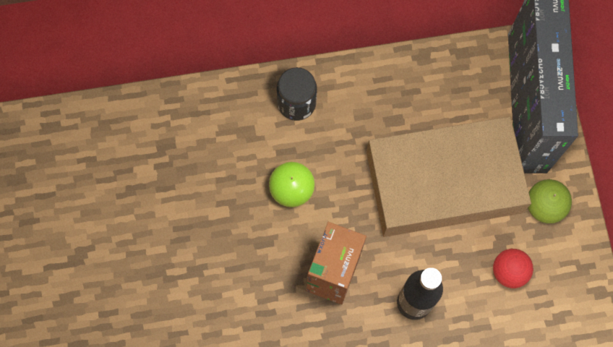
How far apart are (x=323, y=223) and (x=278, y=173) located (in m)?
0.123

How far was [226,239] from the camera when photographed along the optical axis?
1.882m

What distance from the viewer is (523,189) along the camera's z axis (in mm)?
1839

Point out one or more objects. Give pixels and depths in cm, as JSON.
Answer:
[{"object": "ball", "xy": [512, 268], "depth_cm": 180.9}]

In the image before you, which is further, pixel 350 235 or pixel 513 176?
pixel 513 176

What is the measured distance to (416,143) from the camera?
6.097 ft

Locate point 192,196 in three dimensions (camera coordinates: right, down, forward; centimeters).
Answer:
(-19.7, 4.1, 190.2)

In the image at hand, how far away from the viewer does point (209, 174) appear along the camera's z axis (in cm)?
191.3

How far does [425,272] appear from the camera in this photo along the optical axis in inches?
64.46

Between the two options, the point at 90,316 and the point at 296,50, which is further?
the point at 296,50

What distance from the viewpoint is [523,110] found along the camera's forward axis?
1.857 metres

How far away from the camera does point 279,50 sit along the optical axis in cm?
298.1

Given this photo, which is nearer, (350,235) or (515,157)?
(350,235)

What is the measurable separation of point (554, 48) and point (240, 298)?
661 mm

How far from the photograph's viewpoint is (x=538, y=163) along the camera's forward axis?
185.8 cm

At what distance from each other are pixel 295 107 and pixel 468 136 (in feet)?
0.977

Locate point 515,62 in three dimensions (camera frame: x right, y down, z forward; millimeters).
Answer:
(365, -194, 1925)

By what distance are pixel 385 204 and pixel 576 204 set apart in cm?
34.5
